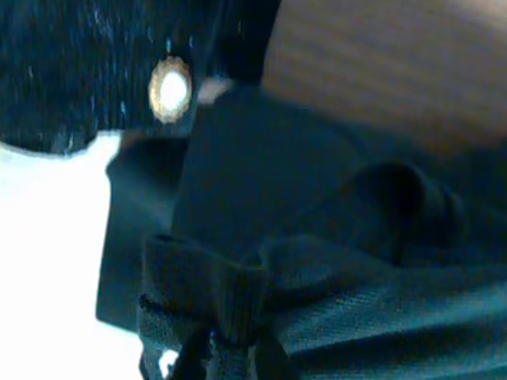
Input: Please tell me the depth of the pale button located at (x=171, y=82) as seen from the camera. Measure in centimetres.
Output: 18.4 centimetres
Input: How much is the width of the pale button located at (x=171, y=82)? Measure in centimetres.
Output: 1.7 centimetres
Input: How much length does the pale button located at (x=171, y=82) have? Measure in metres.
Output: 0.025 metres
